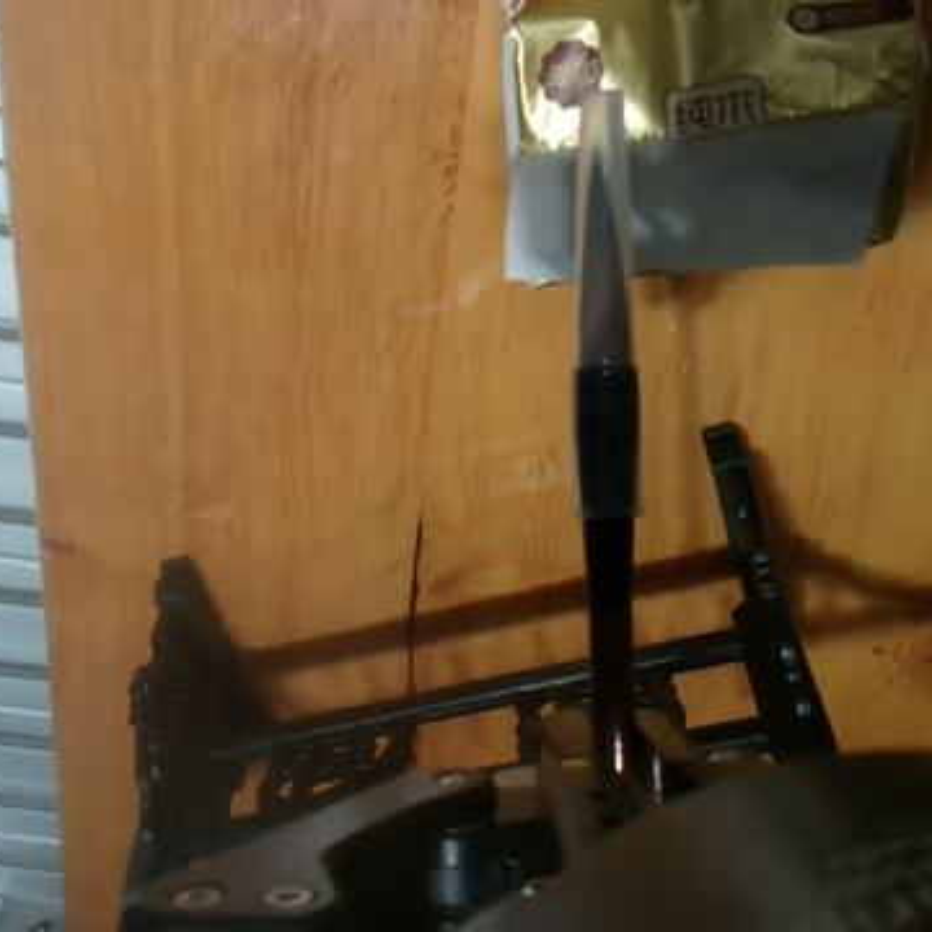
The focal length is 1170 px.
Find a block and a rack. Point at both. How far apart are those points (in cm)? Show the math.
Block: at (705, 130), depth ≈ 35.4 cm
Rack: at (459, 700), depth ≈ 45.8 cm
Offset in the image plane ≈ 20.5 cm
Depth offset = 45.8 - 35.4 = 10.4 cm
Straight-line distance = √(offset in the image plane² + depth offset²) = √(20.5² + 10.4²) = 23.0 cm
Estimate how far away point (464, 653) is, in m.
0.541
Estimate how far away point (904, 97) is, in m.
0.343
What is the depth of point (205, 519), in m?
0.512
